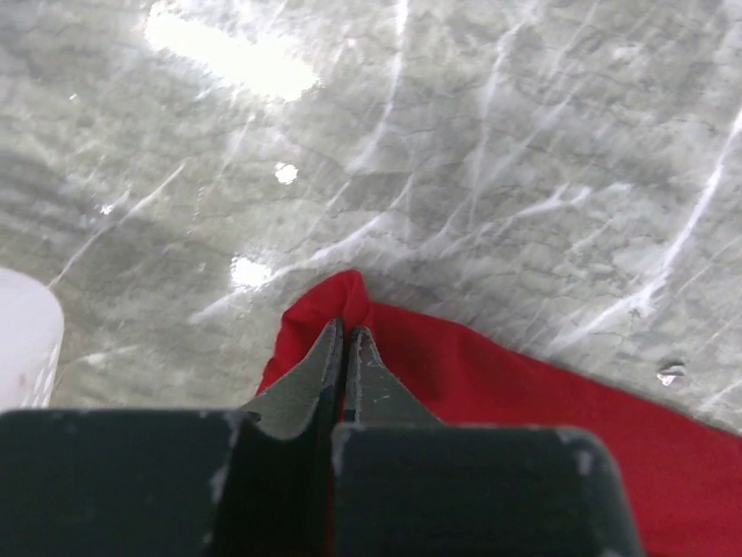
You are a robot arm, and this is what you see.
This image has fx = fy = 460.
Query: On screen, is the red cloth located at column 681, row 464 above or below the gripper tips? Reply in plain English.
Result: In the photo, the red cloth located at column 681, row 464 is below the gripper tips.
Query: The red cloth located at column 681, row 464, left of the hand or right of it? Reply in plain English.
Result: Relative to my fingers, the red cloth is on my right.
